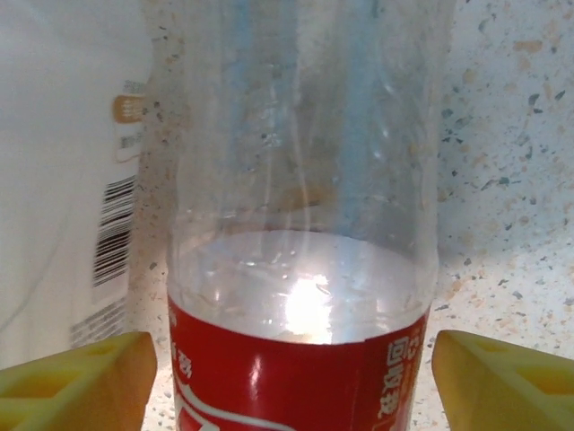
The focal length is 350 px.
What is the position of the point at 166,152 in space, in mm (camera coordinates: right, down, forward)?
(-40, -22, 115)

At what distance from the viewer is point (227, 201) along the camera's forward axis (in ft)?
0.384

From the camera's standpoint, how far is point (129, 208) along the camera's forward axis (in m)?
0.120

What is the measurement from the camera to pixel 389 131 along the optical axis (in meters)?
0.107

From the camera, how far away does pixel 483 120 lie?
0.104m

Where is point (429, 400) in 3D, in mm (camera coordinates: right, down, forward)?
(52, 67, 129)

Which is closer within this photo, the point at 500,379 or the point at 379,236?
the point at 500,379

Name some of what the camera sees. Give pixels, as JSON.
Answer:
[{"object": "barcode label", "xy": [63, 180]}, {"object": "red-labelled bottle", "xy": [296, 377]}]

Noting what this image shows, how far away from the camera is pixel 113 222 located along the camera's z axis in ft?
0.393

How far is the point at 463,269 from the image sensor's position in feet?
0.380

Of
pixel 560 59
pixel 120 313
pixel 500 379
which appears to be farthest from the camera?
pixel 120 313

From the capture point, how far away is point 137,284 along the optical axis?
128 mm

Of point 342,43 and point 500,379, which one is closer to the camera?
point 500,379

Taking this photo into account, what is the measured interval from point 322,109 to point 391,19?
0.102 ft

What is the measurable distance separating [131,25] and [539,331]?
0.166 metres

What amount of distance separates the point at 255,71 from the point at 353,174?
0.044 metres

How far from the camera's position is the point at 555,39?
0.097 metres

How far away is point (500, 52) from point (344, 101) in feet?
0.149
